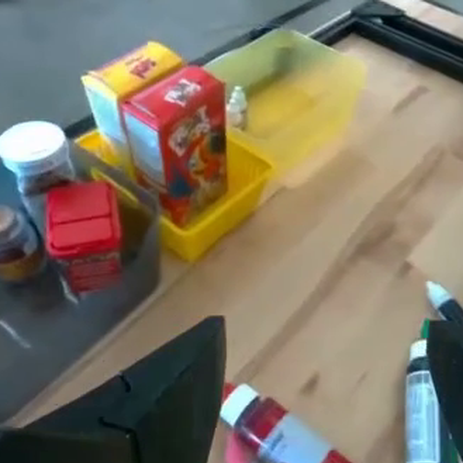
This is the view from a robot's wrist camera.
To be in line with the larger red bottle, the fingertips should slide 0.7 cm to the left.
Aligning the fingers with the white cap at (244, 394), as seen in the wrist camera, takes a vertical move of 13.6 cm down.
Seen from the camera, the white cap at (244, 394) lies at a depth of 30.7 cm.
The along-axis distance from the fingertips to the larger red bottle works out to 12.9 cm.
Straight-line range from the fingertips to the yellow tray at (187, 241): 27.4 cm.
The sideways correction needed to align the end effector with the white cap at (244, 394) is 4.0 cm to the left.
